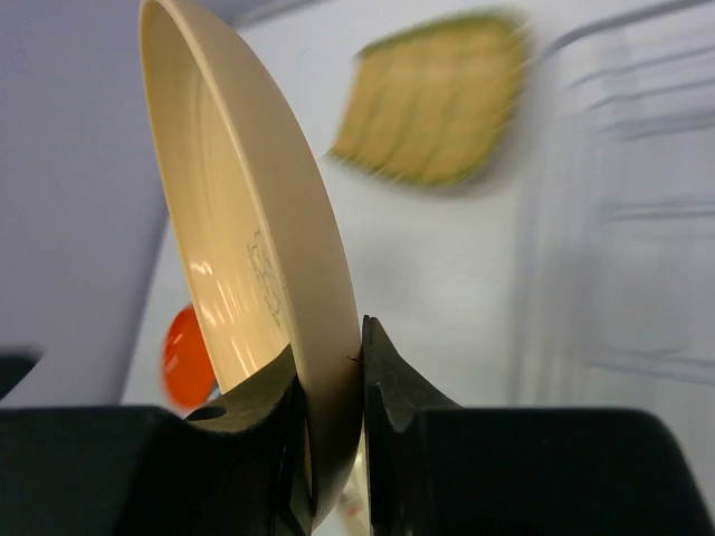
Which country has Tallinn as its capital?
Estonia
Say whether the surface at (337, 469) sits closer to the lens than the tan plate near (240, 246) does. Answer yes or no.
yes
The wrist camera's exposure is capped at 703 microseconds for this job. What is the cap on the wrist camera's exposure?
703 microseconds
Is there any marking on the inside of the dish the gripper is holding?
Yes, there is a small, dark, scribble-like marking on its inner surface.
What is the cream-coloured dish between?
The two black gripper fingers
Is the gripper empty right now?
No, it is holding a cream-coloured dish.
